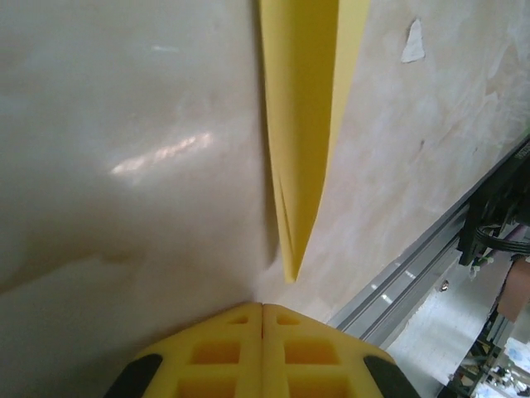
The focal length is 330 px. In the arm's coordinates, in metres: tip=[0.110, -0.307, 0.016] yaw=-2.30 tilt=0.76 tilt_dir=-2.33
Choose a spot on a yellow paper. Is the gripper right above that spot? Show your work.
Yellow paper: pixel (311, 37)
Spot straight below the gripper: (255, 315)
Gap right in the picture ~ 0.009 m
Gap up in the picture ~ 0.072 m
Picture right, in the arm's axes = (cos(yaw), sin(yaw)) = (cos(-2.30), sin(-2.30)) = (-0.666, -0.746)
Picture up, in the arm's axes = (-sin(yaw), cos(yaw)) = (0.746, -0.666)
Move = gap right * picture right + gap up * picture up = 0.009 * (-0.666, -0.746) + 0.072 * (0.746, -0.666) = (0.048, -0.055) m
New position = tip + move = (0.110, -0.307) + (0.048, -0.055) = (0.158, -0.362) m
Distance to move = sqrt(0.048**2 + (-0.055)**2) = 0.073 m
Lined up (within 0.02 m)? 0.073 >= 0.02, so no
